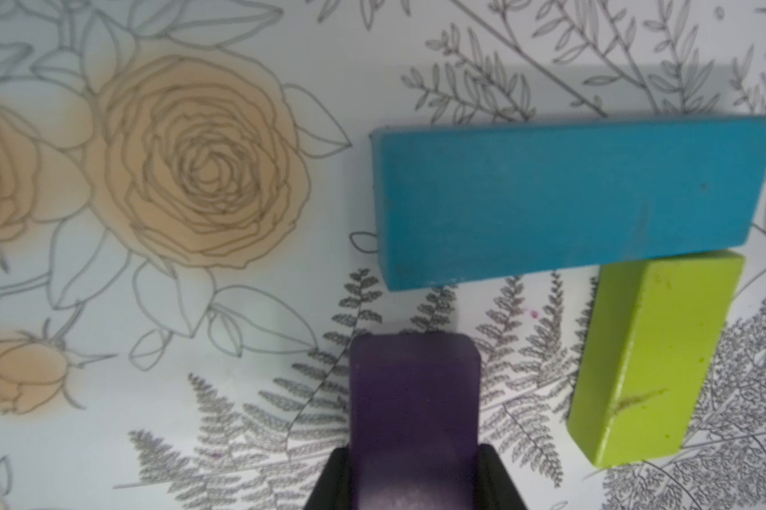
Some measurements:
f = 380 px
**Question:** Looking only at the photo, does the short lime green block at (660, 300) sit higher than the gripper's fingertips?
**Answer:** Yes.

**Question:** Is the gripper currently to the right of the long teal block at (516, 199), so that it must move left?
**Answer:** No.

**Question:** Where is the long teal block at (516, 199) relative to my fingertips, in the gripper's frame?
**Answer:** Measured from the fingertips in the end effector's frame, the long teal block at (516, 199) lies 2.2 cm to the right, 6.2 cm up and 0.9 cm forward.

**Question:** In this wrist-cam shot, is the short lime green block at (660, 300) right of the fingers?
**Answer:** Yes.

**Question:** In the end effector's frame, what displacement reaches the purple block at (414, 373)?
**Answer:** 0.2 cm to the right, 2.9 cm up and 0.1 cm back in the gripper frame.

